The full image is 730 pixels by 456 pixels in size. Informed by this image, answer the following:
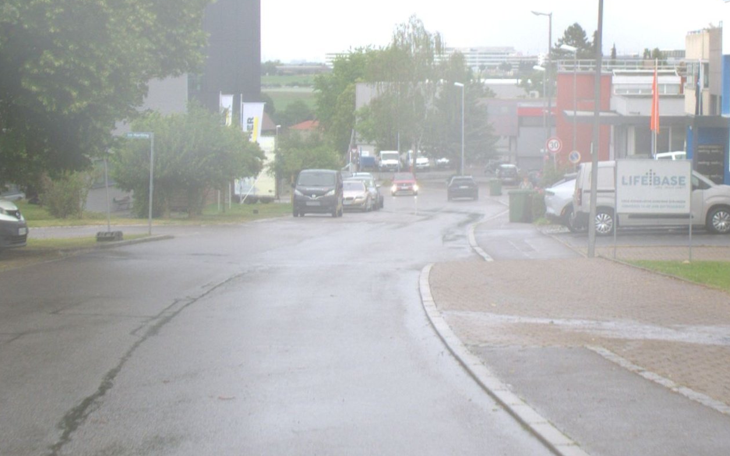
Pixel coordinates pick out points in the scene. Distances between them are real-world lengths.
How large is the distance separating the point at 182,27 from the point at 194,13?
0.35 meters

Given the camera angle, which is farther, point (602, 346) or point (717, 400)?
point (602, 346)

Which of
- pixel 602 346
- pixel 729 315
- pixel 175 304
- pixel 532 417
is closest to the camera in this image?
pixel 532 417

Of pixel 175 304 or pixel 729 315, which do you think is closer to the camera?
pixel 729 315

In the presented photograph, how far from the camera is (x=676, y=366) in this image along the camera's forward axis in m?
16.9

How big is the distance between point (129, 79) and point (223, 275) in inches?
228

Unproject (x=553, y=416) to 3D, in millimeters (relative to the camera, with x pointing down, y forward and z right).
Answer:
(1257, 13442, 1263)

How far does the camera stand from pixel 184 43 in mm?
38874

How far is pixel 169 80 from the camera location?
38769 mm

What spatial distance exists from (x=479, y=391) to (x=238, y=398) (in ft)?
6.37

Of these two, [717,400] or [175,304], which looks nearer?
[717,400]

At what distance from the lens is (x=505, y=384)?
15.6 meters

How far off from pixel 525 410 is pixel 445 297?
44.3ft

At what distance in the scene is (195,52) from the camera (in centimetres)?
3948

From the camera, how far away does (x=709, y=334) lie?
20059 millimetres

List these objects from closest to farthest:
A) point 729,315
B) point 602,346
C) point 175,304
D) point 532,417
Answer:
point 532,417 → point 602,346 → point 729,315 → point 175,304

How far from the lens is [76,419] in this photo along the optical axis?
1276cm

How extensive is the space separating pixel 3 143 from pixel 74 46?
14.9 ft

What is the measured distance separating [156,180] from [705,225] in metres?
23.7

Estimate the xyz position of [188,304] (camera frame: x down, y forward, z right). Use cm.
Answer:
(95, 2507, -222)

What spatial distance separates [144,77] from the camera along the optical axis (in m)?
36.9

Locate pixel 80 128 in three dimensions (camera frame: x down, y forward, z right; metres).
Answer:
(-1.89, 38.29, -5.48)

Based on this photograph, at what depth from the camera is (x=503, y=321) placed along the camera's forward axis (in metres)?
22.5
